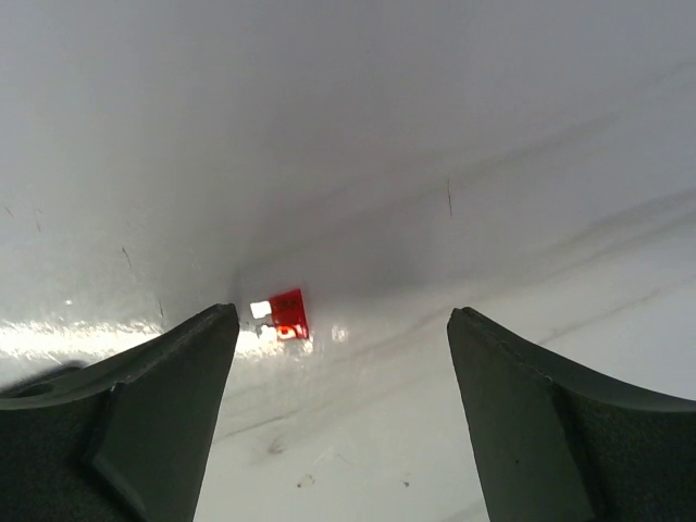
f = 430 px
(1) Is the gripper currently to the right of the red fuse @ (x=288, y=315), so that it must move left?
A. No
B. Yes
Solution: B.
